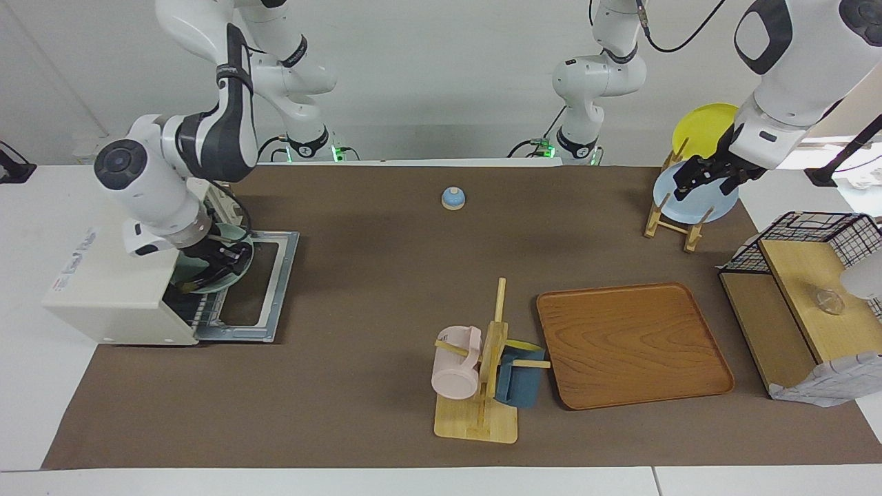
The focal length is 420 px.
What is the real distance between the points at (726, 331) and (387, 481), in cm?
79.8
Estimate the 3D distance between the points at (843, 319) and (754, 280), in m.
0.220
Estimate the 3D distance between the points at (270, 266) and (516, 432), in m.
0.667
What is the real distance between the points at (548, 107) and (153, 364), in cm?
166.5
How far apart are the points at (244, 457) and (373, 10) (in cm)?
140.8
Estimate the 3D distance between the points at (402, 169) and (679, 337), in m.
0.826
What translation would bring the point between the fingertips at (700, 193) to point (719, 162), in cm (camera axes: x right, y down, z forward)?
-2.9, -3.7, -9.7
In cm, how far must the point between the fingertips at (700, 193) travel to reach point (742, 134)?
20.8
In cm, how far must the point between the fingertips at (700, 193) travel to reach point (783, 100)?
24.0
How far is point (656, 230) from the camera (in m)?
1.099
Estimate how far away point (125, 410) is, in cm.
83.1
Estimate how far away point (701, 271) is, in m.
1.048
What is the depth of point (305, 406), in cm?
84.4
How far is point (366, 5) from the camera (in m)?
1.460
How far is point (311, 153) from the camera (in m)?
1.290
